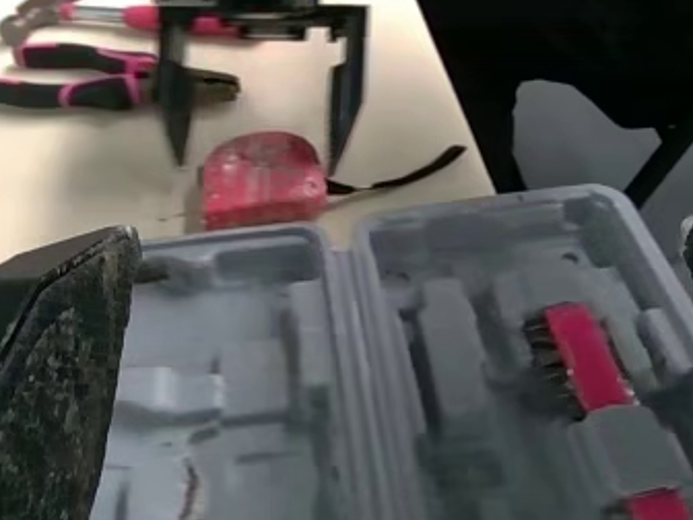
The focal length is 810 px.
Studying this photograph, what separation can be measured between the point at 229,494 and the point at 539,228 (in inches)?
6.27

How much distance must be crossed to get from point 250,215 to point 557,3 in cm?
63.2

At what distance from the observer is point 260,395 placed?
0.27m

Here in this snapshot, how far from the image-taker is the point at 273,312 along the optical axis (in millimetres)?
299

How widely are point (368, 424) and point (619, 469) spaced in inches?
2.97

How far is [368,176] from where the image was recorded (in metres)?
0.38

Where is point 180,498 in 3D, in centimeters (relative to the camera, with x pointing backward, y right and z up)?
(-24.6, -4.9, -6.9)

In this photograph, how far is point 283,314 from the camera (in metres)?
0.30

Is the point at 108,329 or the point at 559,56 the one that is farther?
the point at 559,56

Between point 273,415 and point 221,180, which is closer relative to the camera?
point 273,415

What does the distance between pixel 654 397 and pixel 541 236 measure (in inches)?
3.14

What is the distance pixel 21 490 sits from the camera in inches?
2.73

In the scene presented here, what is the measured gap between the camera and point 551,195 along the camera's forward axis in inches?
13.26

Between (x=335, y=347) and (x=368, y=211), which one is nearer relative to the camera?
(x=335, y=347)

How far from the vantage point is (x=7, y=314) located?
71 millimetres

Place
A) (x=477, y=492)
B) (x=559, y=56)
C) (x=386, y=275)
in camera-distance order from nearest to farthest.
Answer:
(x=477, y=492) < (x=386, y=275) < (x=559, y=56)

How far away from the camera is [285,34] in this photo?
376 mm

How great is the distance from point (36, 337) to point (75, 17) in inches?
19.28

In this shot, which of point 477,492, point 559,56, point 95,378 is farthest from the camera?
point 559,56

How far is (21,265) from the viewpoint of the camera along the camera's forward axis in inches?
3.22

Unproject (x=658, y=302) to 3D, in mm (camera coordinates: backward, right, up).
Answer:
(-289, 110, -14)

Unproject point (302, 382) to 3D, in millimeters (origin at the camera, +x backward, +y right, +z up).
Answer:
(-275, -15, -40)

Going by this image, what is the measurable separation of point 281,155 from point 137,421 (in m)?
0.15
